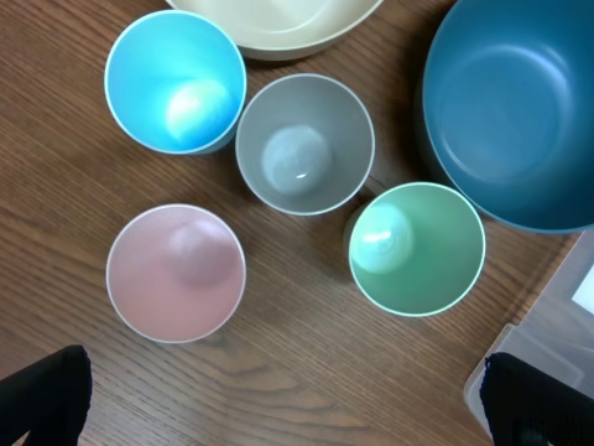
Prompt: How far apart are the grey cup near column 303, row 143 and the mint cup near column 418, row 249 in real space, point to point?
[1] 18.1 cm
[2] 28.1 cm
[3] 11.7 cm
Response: 3

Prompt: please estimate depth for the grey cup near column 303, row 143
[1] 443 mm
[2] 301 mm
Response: 2

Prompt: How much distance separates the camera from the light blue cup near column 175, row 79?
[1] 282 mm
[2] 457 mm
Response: 1

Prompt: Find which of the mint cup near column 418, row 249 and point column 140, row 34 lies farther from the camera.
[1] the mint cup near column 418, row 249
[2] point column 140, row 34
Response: 1

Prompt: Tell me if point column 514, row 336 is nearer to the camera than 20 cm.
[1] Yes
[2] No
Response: 2

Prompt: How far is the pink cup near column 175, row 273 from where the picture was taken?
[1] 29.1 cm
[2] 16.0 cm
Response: 1

